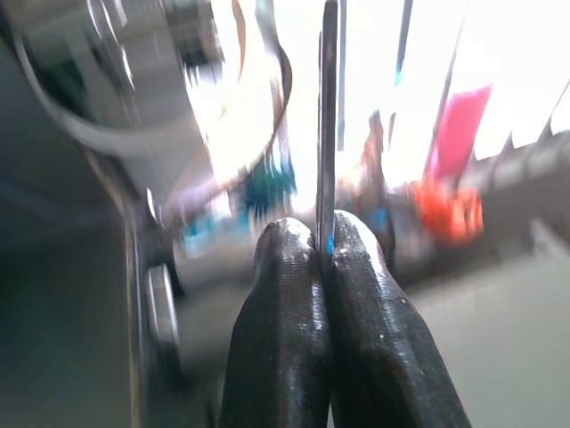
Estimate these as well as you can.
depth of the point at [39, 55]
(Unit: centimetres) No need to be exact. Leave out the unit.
33

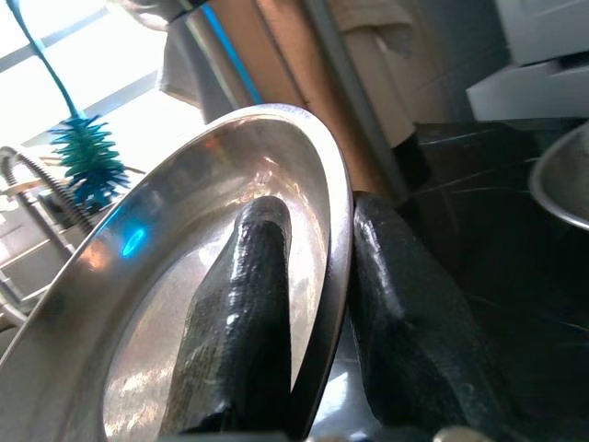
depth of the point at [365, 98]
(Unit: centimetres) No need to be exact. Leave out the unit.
29

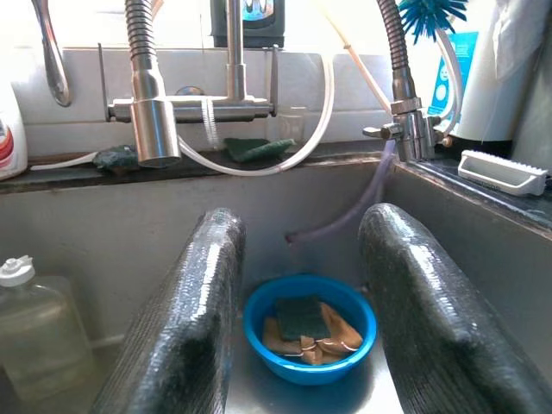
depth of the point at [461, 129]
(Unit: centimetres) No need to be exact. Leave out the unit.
41

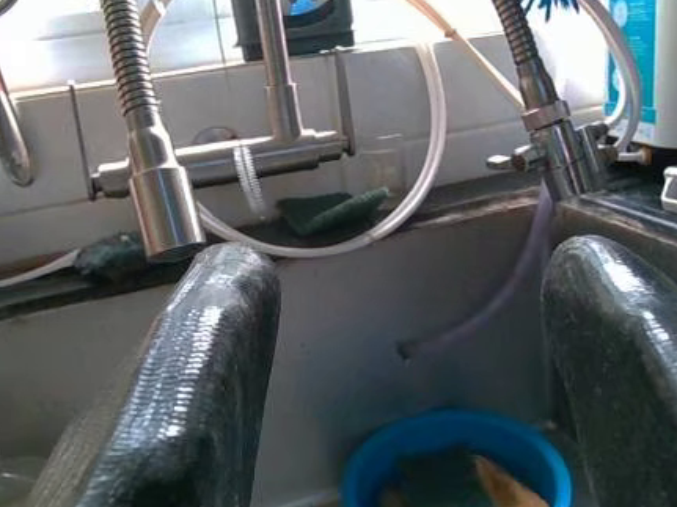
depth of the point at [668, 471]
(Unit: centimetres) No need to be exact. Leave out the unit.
6

